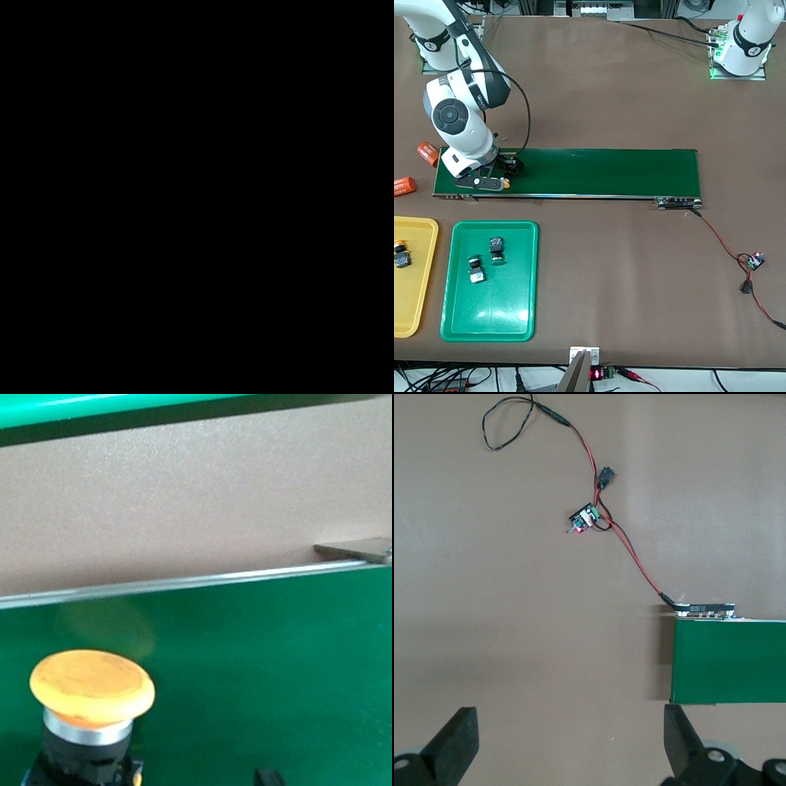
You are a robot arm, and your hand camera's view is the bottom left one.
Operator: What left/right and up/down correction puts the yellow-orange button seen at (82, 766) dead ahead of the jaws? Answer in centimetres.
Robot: left 1.0, up 1.3
